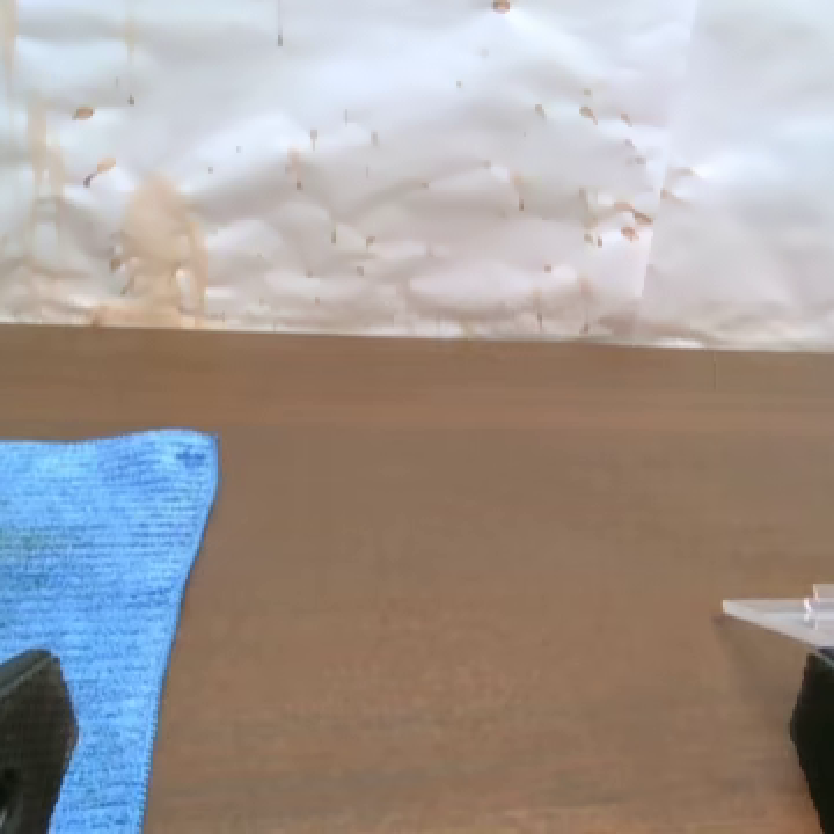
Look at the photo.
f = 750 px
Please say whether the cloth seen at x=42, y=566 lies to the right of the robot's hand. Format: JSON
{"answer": false}

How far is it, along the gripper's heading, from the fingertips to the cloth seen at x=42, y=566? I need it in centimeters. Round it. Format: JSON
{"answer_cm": 20}

